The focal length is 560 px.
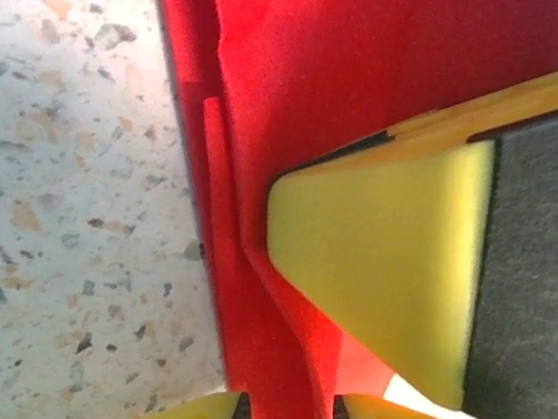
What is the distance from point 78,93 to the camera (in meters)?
0.084

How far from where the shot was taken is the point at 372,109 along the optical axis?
0.107 metres

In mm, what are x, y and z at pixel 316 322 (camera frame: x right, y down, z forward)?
(7, 21, 106)

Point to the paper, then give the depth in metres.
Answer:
(370, 16), 0.103 metres

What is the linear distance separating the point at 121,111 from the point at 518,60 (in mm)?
89

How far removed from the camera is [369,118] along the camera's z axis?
0.107 m

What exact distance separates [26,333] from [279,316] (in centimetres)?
4.3

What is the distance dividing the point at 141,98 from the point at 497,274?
0.191 feet

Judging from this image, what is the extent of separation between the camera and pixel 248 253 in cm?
9.6

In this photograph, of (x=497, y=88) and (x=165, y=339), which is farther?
(x=497, y=88)

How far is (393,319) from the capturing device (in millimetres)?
74

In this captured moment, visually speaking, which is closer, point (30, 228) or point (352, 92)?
point (30, 228)

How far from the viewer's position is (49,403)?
0.087 meters

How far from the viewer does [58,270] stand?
0.281 ft

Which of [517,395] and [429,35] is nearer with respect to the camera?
[517,395]

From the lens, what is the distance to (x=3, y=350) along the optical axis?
0.083 meters

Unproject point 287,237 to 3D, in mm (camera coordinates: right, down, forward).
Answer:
(1, 5, 90)
